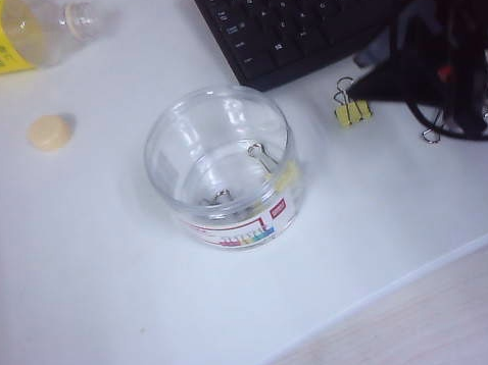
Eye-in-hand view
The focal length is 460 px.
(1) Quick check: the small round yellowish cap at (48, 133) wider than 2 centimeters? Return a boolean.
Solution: True
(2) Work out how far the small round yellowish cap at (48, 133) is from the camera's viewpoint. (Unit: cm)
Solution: About 40.4 centimeters.
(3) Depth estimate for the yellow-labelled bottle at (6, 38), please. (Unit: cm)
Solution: About 41.8 centimeters.
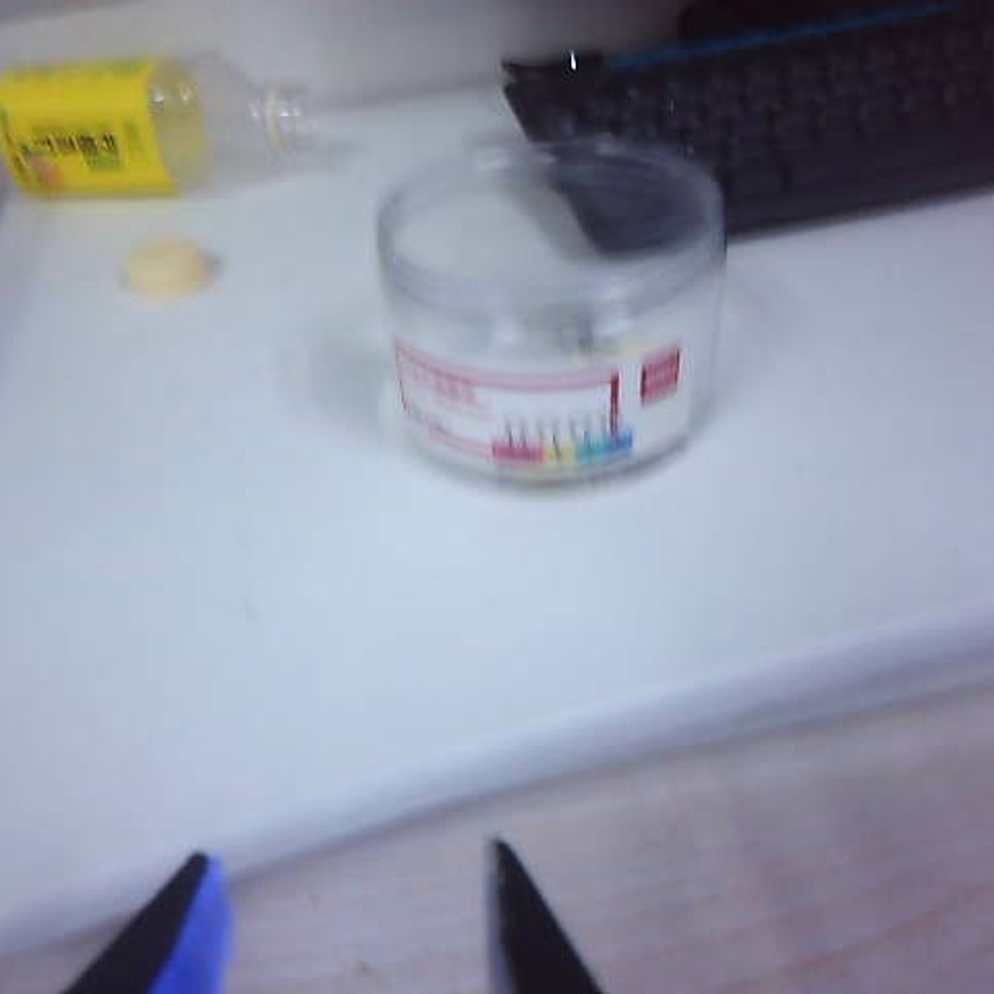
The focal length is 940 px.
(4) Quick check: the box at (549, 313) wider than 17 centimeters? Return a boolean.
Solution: False
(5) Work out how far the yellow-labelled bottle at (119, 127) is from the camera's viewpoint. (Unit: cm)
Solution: About 44.9 centimeters.
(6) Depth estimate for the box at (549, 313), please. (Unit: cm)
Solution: About 23.9 centimeters.
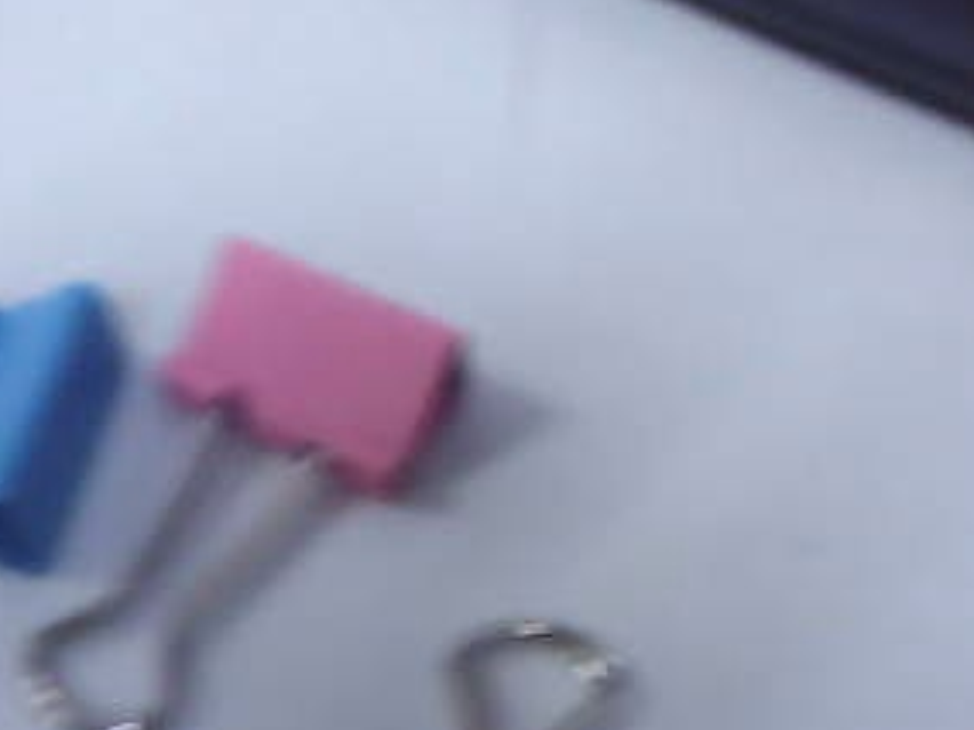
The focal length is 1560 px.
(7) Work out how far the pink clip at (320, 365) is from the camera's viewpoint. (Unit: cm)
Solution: About 14.4 centimeters.
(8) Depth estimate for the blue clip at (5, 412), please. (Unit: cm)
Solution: About 13.8 centimeters.
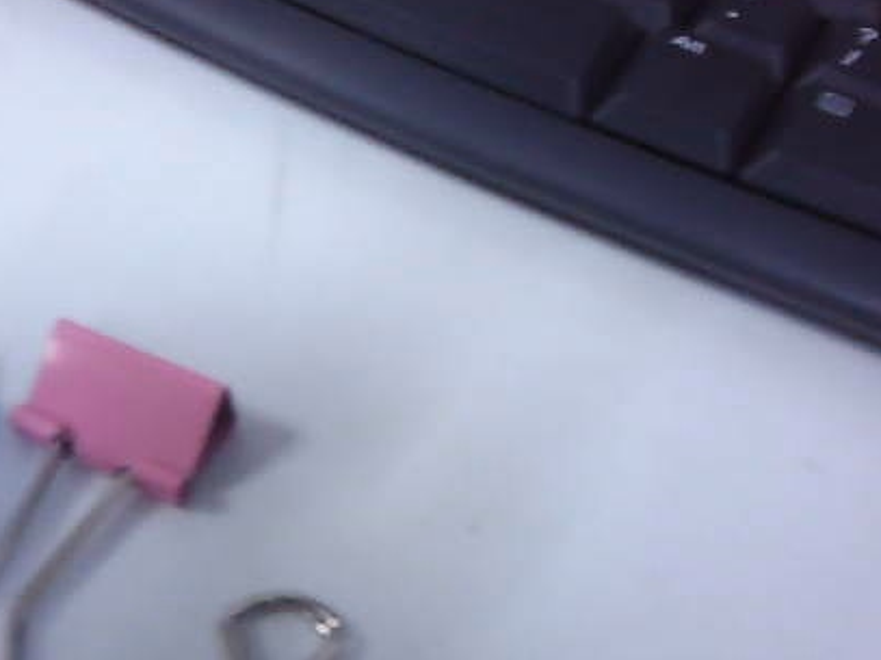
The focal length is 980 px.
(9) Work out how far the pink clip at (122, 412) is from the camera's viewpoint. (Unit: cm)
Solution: About 12.8 centimeters.
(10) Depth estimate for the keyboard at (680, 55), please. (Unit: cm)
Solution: About 15.3 centimeters.
